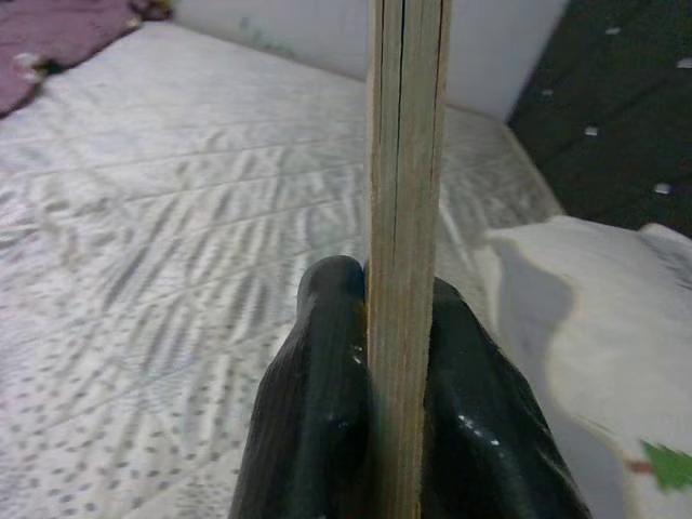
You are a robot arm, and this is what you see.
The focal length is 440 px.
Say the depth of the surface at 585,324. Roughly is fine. 50 cm
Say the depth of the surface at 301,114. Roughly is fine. 103 cm
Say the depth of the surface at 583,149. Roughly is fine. 100 cm
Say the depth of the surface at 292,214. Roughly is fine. 72 cm
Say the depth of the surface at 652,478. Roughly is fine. 38 cm
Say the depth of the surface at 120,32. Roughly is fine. 108 cm
